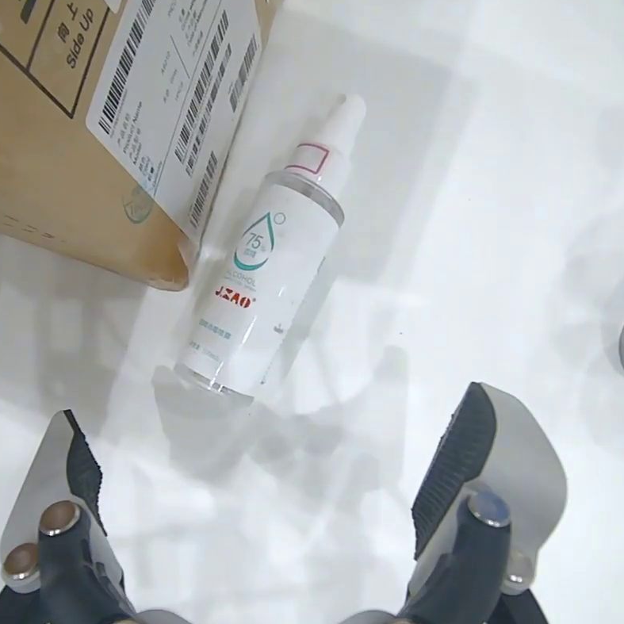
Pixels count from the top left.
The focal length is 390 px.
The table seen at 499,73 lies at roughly 18.3 centimeters from the camera.
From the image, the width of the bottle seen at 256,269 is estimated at 3.6 centimeters.
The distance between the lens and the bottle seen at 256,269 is 16.0 centimeters.
